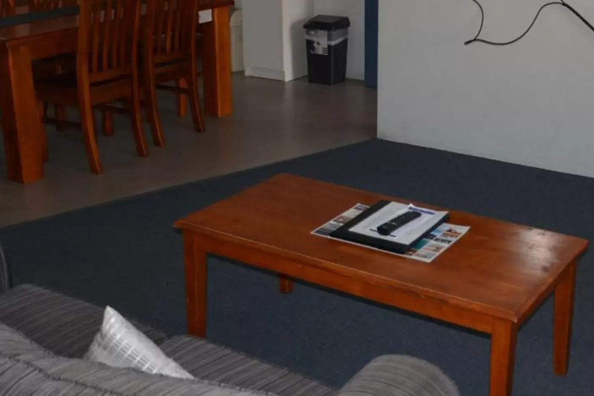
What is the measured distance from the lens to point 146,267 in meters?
3.70

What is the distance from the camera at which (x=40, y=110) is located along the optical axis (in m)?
4.84

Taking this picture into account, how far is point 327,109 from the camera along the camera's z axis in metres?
5.89

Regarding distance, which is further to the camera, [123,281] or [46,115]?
[46,115]

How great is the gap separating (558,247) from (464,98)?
2282 mm

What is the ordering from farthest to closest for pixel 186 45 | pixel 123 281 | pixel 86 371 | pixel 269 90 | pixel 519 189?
pixel 269 90
pixel 186 45
pixel 519 189
pixel 123 281
pixel 86 371

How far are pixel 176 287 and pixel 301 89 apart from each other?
316cm

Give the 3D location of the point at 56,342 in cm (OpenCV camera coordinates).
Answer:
(-56, 33, 224)

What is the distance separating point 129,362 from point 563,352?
5.31 feet

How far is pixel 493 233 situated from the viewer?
2789mm

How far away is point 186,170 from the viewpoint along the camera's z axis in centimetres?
479

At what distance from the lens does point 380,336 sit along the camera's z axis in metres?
3.10

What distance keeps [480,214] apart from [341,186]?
0.93m

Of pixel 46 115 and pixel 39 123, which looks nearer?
pixel 39 123

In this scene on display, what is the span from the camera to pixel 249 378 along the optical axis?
6.83ft

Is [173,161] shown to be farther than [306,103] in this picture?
No

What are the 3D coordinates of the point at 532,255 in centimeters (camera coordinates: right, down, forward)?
(69, 17, 262)

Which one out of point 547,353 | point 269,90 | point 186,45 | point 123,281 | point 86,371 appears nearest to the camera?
point 86,371

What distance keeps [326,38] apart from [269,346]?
3725mm

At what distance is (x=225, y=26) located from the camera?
5.58m

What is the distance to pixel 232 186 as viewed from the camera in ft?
14.8

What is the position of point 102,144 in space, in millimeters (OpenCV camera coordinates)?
(-1099, -312, 5277)

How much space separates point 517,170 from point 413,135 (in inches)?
27.6
